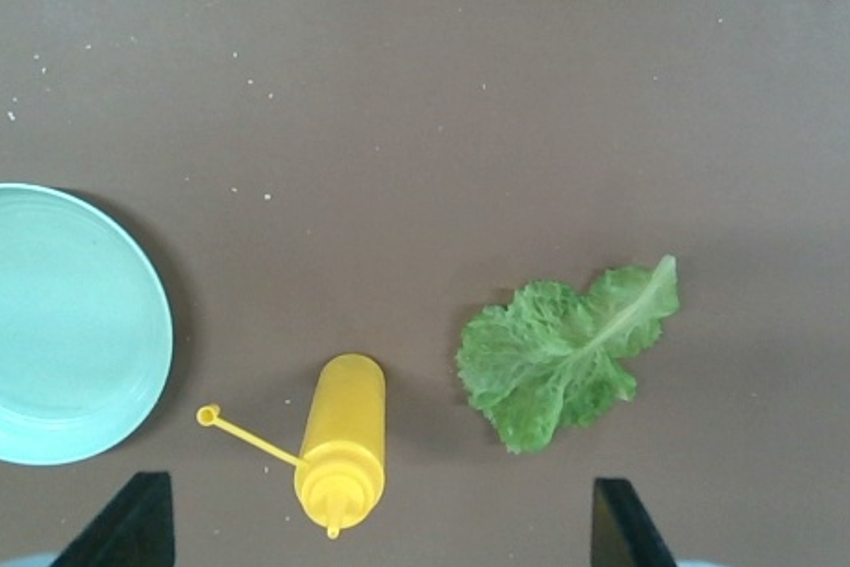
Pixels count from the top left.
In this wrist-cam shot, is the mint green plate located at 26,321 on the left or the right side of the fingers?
Pretty sure it's left.
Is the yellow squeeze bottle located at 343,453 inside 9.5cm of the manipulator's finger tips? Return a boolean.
false
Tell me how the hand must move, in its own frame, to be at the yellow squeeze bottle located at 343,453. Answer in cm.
You'd move 3.6cm left, 7.9cm down and 20.3cm forward.
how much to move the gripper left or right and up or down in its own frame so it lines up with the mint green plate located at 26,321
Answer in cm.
It's 27.4cm left and 4.2cm down.
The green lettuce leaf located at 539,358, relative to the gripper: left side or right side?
The answer is right.
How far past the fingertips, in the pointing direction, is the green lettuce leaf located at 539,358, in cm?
Still 32.2cm.
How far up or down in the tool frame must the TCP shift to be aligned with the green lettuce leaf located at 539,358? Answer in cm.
It's 6.4cm down.
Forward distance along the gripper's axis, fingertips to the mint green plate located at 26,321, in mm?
Around 338mm forward.
